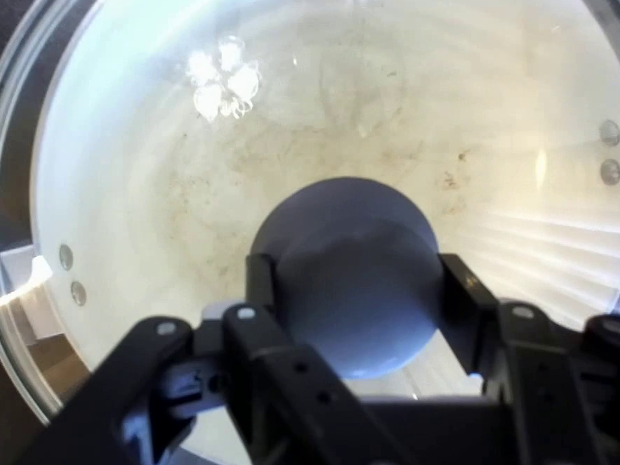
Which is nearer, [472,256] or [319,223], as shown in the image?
[319,223]

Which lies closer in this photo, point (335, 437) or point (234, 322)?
point (335, 437)

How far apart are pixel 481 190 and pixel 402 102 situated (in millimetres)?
65

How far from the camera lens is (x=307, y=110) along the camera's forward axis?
0.916 ft

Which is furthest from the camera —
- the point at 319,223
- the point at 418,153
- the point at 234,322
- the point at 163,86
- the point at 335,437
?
the point at 418,153

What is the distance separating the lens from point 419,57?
0.279 m

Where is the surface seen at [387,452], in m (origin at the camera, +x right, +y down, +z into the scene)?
(0.011, 0.031, 0.074)

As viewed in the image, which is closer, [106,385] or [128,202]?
[106,385]

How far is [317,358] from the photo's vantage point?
0.100 m

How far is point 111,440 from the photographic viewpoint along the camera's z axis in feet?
0.265

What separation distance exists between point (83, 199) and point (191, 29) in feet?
0.333

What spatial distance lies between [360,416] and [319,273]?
0.073m

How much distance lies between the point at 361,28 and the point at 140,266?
0.569 feet

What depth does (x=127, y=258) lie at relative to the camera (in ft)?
0.899

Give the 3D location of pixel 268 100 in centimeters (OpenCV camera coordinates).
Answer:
(-2.2, -7.1, 27.5)

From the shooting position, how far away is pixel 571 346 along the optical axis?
12.7 centimetres

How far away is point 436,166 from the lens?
29.6 cm

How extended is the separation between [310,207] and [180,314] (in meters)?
0.157

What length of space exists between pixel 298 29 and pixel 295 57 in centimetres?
1.4

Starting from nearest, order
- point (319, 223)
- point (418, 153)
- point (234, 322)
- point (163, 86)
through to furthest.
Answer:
1. point (234, 322)
2. point (319, 223)
3. point (163, 86)
4. point (418, 153)

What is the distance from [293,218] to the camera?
0.545 ft

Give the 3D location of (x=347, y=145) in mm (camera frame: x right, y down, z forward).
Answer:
(20, -48, 287)

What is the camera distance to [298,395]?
0.291ft
